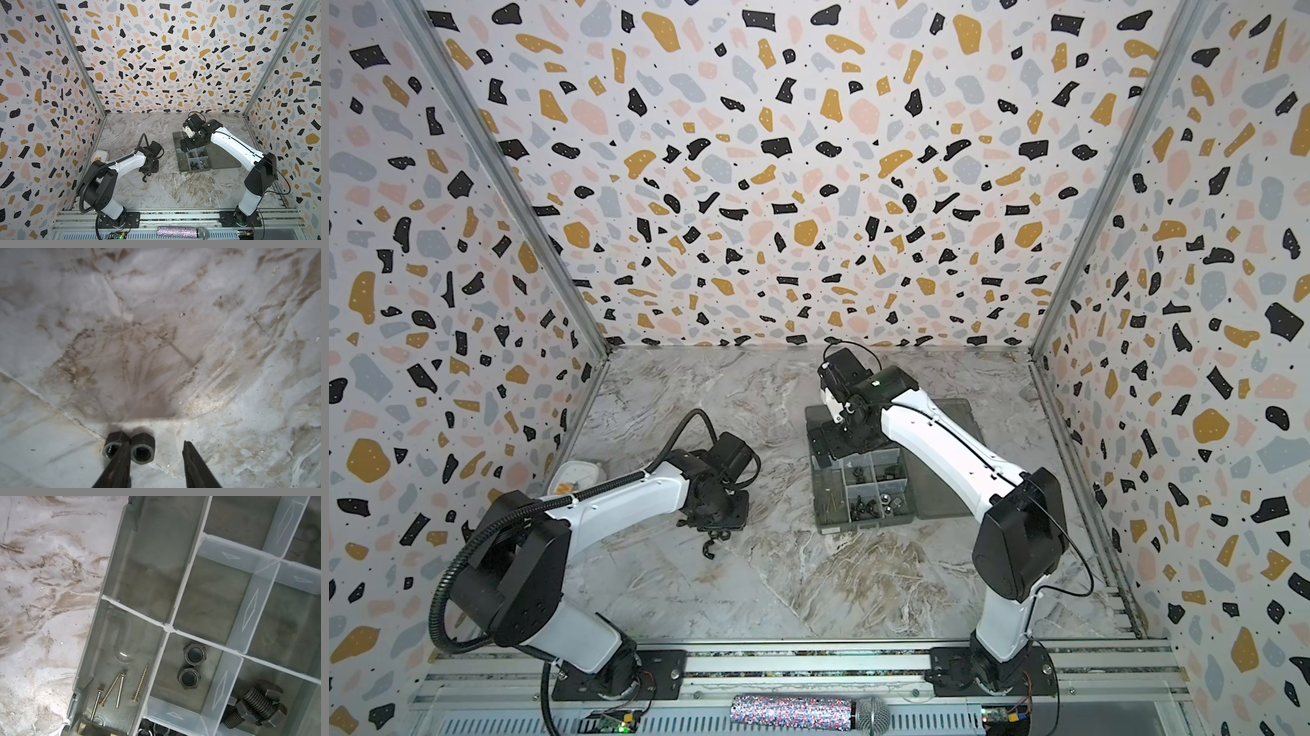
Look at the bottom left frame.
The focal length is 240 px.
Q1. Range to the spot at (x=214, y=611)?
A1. 10.0 in

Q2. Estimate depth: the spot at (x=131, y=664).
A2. 9.9 in

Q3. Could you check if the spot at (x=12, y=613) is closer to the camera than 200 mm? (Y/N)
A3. N

